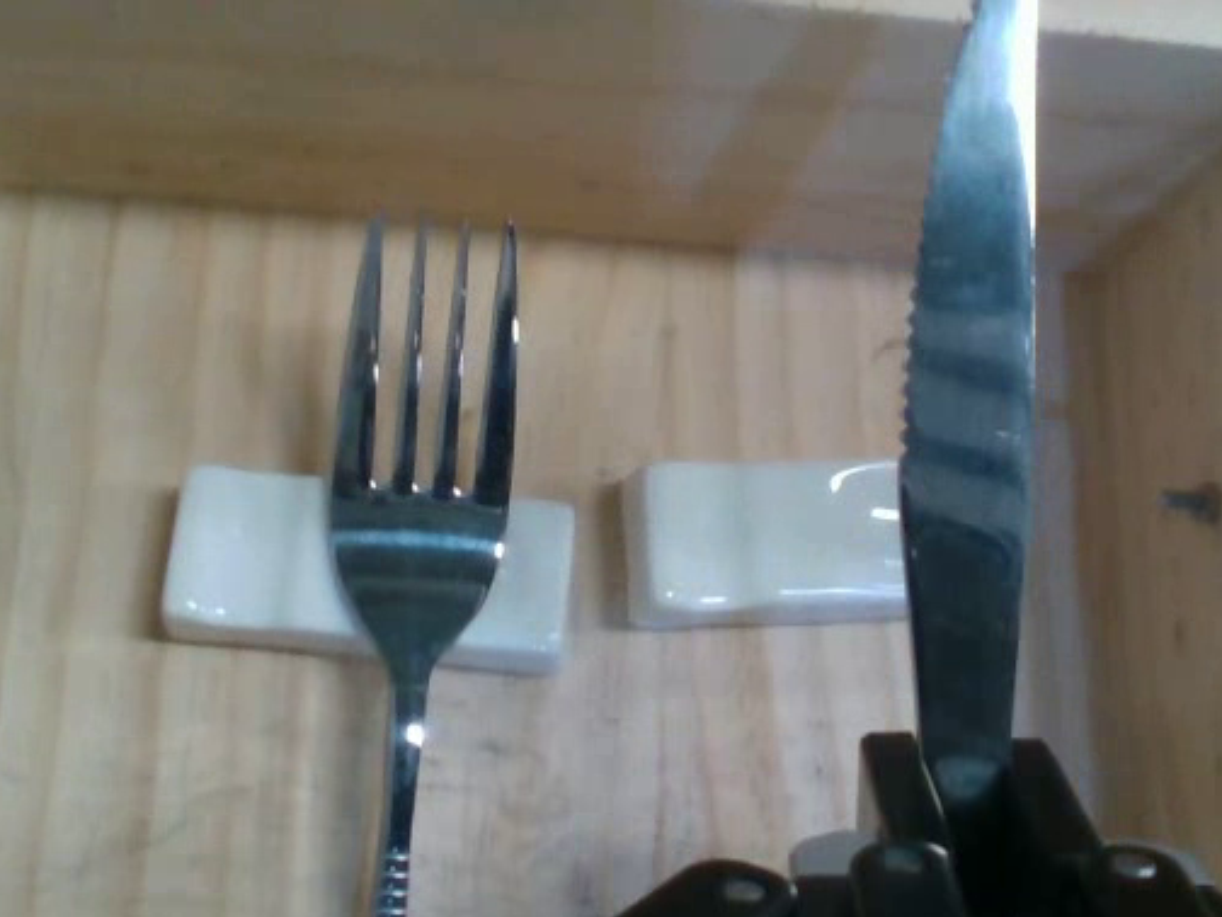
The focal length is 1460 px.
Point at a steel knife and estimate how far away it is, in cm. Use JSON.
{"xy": [973, 464], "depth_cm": 17.0}
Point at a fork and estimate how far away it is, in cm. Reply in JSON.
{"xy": [413, 561], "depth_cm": 27.1}
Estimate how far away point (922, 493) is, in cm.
17.2
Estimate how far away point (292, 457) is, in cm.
29.2
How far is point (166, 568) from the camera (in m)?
0.27
